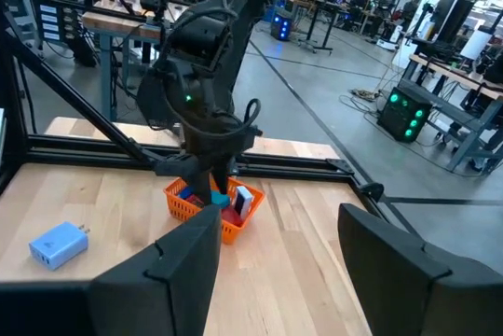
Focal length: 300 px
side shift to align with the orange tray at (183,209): 13.3 centimetres to the left
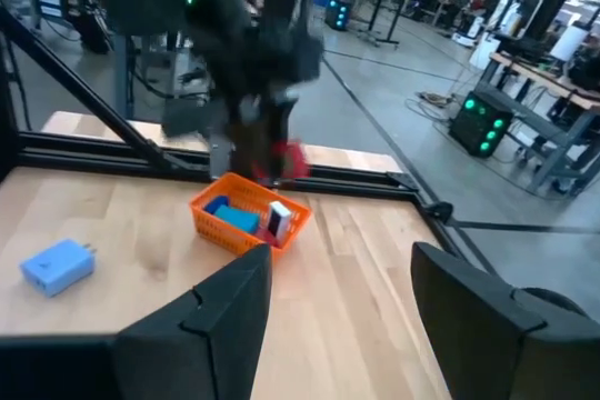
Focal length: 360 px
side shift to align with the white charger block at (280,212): 5.6 centimetres to the left
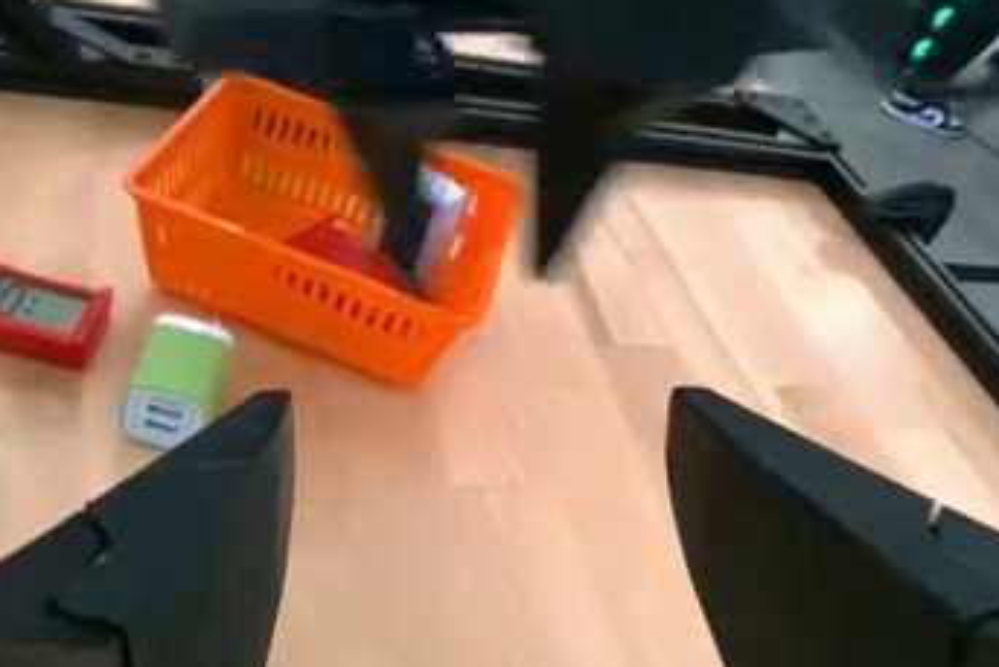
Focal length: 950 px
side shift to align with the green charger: 9.4 centimetres to the left
